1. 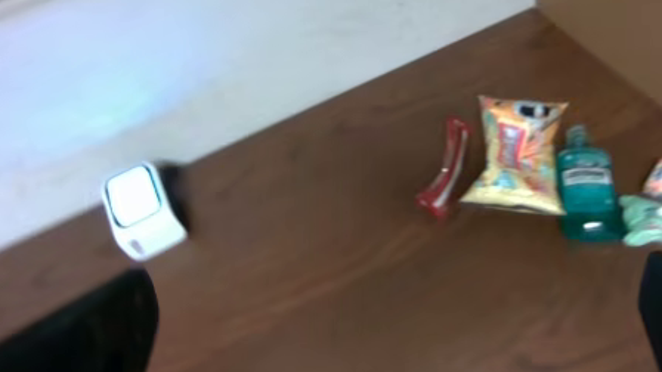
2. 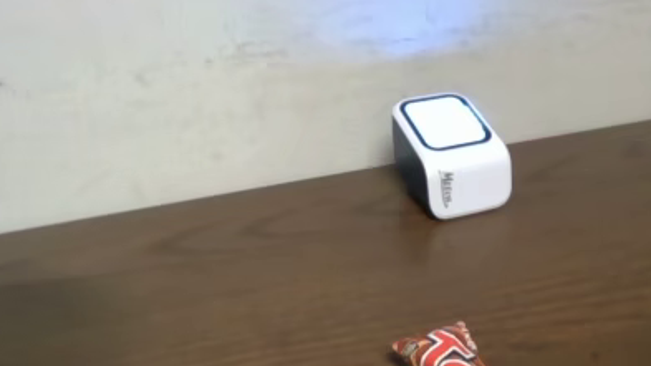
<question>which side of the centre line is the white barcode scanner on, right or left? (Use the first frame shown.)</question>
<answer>Left</answer>
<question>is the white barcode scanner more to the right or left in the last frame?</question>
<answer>Right</answer>
